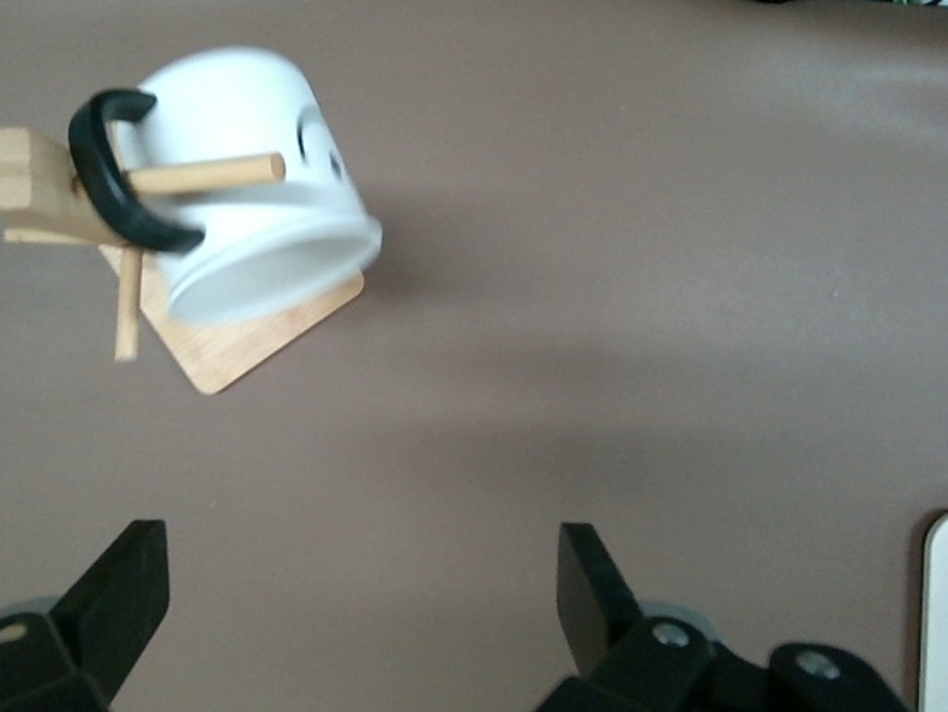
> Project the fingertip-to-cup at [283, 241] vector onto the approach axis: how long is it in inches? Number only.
3
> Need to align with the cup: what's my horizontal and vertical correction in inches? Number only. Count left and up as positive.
+1, +3
